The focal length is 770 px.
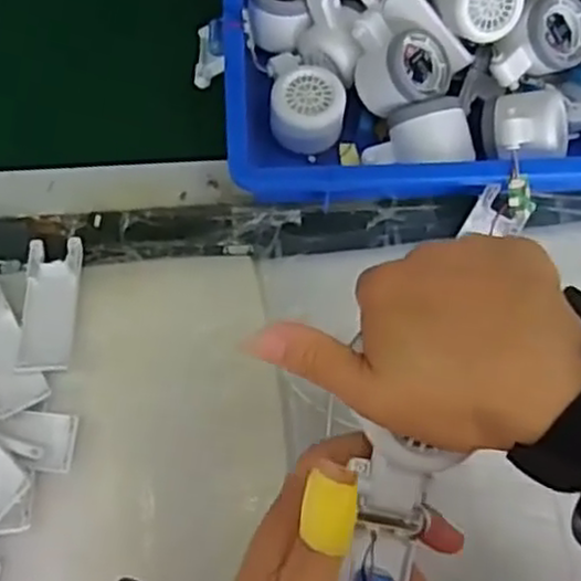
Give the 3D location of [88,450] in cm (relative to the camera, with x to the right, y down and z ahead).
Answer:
(-13.9, 10.9, 54.0)

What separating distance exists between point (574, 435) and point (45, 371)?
15.40 inches

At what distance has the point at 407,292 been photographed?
0.992 feet

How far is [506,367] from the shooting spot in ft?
0.900

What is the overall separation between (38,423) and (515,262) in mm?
368

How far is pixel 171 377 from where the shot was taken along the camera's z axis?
552mm

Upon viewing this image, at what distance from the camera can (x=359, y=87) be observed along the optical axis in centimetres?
59.9

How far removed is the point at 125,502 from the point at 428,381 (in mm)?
313

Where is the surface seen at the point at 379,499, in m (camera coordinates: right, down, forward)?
(0.039, 0.091, 0.347)

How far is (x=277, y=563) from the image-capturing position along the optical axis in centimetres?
31.9

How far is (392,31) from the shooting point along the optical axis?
1.872 feet

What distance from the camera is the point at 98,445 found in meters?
0.541

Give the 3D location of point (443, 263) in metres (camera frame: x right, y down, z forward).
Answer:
(0.061, -0.012, 0.304)

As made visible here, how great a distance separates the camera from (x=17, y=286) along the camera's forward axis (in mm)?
576

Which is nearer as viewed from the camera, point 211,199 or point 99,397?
point 99,397

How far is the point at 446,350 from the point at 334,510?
0.263 feet

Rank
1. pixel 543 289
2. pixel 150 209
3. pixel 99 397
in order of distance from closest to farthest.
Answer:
pixel 543 289, pixel 99 397, pixel 150 209

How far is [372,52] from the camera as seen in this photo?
57.8 cm

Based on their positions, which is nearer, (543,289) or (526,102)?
(543,289)

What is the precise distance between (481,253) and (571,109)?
0.359 metres

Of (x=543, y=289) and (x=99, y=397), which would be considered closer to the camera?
(x=543, y=289)

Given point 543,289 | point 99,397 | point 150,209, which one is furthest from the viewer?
point 150,209

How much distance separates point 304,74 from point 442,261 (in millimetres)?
326
